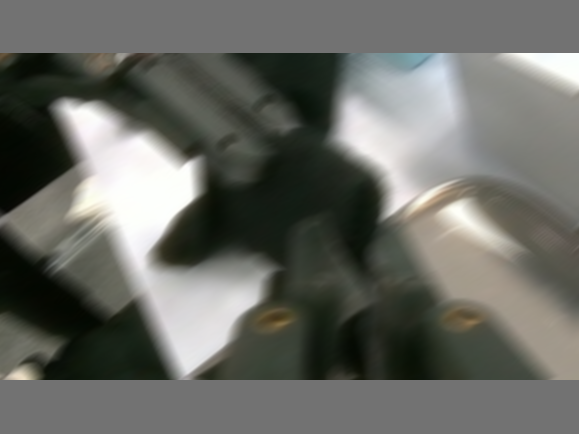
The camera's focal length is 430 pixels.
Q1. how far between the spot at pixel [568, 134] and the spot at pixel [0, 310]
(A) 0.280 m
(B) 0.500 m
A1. B

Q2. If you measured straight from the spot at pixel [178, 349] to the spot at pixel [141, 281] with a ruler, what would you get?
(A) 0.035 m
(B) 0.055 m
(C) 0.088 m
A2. B

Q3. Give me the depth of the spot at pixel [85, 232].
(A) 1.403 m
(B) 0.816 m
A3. A

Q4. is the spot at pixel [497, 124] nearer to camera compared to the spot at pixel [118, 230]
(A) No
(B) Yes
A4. B

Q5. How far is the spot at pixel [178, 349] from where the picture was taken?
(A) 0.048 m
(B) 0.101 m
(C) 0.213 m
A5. C

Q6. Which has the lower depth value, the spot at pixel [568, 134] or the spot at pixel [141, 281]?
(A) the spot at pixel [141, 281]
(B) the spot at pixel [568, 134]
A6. B

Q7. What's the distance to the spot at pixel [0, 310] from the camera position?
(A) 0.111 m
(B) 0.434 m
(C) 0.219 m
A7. B

